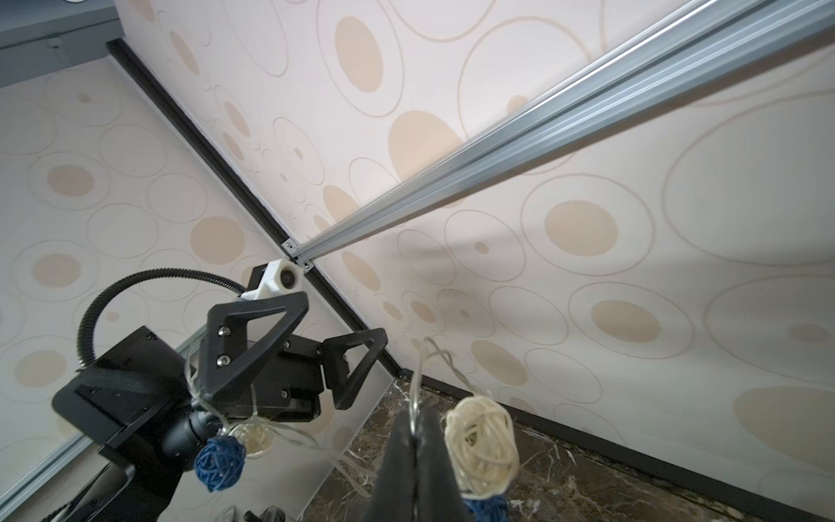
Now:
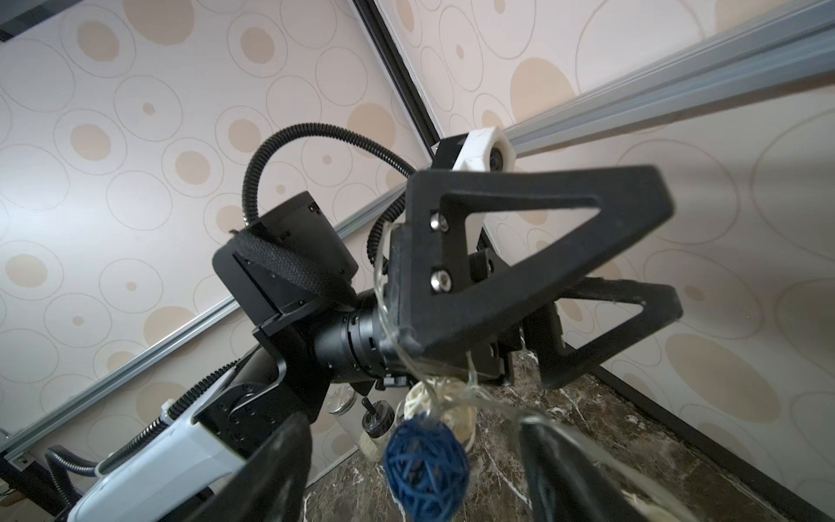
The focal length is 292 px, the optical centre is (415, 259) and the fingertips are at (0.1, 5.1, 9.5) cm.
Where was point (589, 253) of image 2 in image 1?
[281, 331]
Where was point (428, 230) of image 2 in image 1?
[217, 336]
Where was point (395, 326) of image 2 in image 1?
[199, 389]
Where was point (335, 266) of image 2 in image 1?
[173, 372]
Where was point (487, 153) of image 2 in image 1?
[277, 276]
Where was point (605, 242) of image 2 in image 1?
[286, 326]
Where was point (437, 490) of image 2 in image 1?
[218, 466]
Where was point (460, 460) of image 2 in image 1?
[237, 452]
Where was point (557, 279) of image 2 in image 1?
[271, 345]
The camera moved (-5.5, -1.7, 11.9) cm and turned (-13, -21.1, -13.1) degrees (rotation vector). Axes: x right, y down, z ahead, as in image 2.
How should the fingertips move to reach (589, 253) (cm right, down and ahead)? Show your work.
Same point in image 1: (281, 331)
Lens distortion: small
Without the rotation = (281, 331) rotated by (13, 21.1, 13.1) degrees = (394, 243)
Parallax in x = 394 − 589 = -195 px
Pixels from centre = 394 − 415 = -21 px
Depth = (focal length × move right − pixels from centre × move ahead) / parallax = (292 × (-5.5) − (-21) × 11.9) / (-195) = (-1606 − (-249.9)) / (-195) = -1356.1 / (-195) = 7.0 cm
Right of the camera = (x − centre x) × depth / focal length = (589 − 415) × 7.0 / 292 = 4.2 cm
Down from the camera = (y − centre y) × depth / focal length = (253 − 259) × 7.0 / 292 = -0.1 cm
Offset = (right, down, depth) − fingertips = (4.2, -0.1, 7.0) − (0.1, 5.1, 9.5) = (4.1, -5.2, -2.5) cm
Between the fingers? no
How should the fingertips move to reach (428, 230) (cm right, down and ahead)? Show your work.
Same point in image 1: (217, 336)
Lens distortion: small
Without the rotation = (217, 336) rotated by (13, 21.1, 13.1) degrees = (346, 234)
Parallax in x = 346 − 428 = -82 px
Pixels from centre = 346 − 415 = -69 px
Depth = (focal length × move right − pixels from centre × move ahead) / parallax = (292 × (-5.5) − (-69) × 11.9) / (-82) = (-1606 − (-821.1)) / (-82) = -784.9 / (-82) = 9.6 cm
Right of the camera = (x − centre x) × depth / focal length = (428 − 415) × 9.6 / 292 = 0.4 cm
Down from the camera = (y − centre y) × depth / focal length = (230 − 259) × 9.6 / 292 = -1.0 cm
Offset = (right, down, depth) − fingertips = (0.4, -1.0, 9.6) − (0.1, 5.1, 9.5) = (0.3, -6.1, 0.1) cm
Between the fingers? no
